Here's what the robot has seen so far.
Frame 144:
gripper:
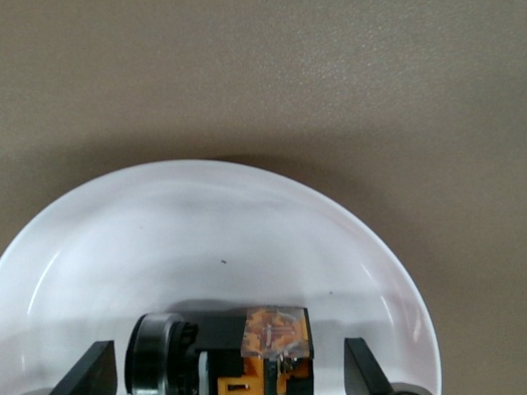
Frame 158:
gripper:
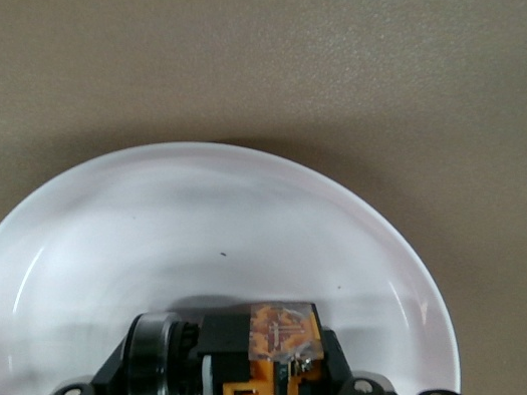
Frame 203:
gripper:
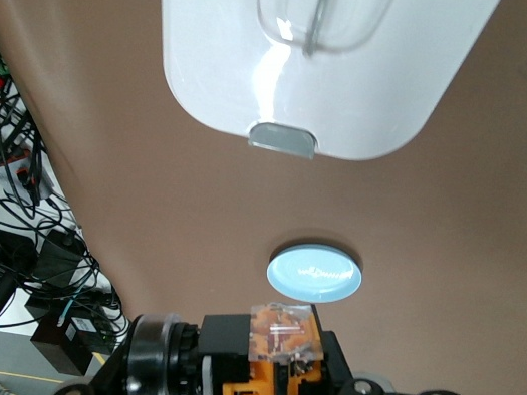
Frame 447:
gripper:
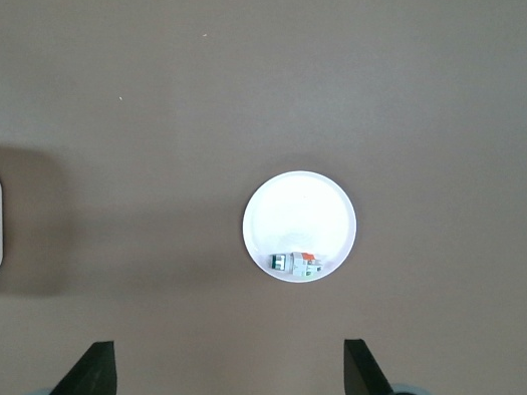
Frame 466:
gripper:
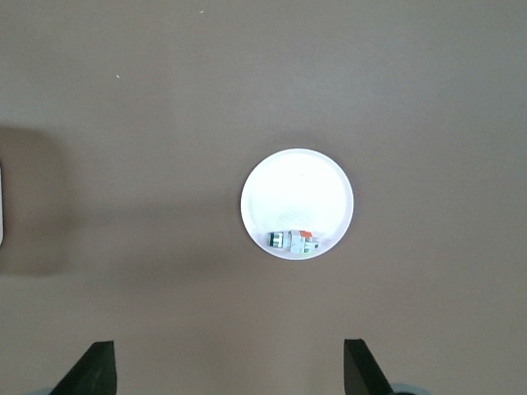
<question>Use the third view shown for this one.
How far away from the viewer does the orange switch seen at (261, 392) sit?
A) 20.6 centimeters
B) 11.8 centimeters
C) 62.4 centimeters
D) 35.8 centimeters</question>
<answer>B)</answer>
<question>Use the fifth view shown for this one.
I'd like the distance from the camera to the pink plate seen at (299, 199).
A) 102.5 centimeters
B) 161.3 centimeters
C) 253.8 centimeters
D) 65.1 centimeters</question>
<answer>D)</answer>
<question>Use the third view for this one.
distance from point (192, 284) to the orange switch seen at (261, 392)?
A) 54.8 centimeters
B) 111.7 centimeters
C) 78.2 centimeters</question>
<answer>C)</answer>
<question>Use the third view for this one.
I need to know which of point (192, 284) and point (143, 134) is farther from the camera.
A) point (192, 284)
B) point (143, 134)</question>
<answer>A)</answer>
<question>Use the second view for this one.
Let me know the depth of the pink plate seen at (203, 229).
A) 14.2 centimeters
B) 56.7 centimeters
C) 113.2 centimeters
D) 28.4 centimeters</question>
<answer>A)</answer>
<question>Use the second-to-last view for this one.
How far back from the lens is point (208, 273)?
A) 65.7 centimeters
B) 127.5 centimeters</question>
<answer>A)</answer>
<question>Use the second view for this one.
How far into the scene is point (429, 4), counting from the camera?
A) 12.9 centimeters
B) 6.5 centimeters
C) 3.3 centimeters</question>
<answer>A)</answer>
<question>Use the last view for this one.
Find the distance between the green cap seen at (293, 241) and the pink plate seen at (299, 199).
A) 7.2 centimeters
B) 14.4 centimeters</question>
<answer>A)</answer>
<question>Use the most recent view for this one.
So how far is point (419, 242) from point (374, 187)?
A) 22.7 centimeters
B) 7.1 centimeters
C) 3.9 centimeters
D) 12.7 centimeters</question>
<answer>D)</answer>
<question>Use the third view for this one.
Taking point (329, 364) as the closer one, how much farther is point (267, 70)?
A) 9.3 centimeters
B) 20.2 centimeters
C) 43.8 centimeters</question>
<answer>B)</answer>
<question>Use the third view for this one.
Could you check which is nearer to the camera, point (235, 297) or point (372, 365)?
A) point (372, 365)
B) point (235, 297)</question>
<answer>B)</answer>
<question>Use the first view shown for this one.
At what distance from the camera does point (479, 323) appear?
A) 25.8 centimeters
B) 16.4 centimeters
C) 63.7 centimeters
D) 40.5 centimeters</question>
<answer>B)</answer>
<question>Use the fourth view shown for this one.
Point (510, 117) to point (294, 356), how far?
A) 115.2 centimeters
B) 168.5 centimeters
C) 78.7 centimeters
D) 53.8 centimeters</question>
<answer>D)</answer>
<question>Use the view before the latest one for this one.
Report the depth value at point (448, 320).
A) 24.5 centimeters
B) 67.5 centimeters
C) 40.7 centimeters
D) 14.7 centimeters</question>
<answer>B)</answer>
